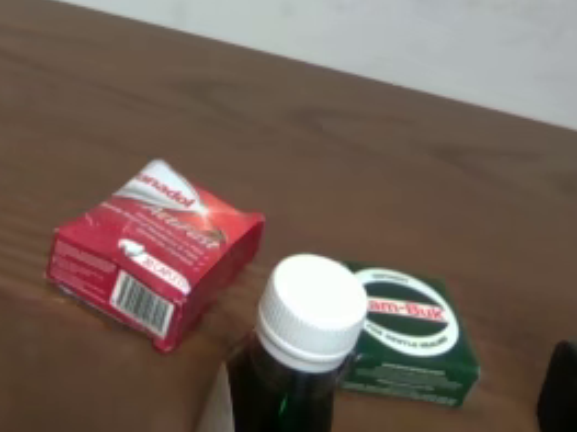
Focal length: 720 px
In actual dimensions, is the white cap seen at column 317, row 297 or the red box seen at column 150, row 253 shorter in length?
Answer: The white cap
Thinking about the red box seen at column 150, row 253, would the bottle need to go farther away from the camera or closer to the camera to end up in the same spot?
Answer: Farther
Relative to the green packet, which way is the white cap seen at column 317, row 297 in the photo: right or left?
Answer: Left
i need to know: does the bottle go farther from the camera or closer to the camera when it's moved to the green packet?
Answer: Farther
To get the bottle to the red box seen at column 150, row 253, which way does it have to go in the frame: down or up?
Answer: Up
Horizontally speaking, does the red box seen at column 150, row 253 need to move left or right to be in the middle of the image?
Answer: Right
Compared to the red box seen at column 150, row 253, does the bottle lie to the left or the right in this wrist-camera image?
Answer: Right
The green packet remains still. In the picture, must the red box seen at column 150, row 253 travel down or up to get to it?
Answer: Down
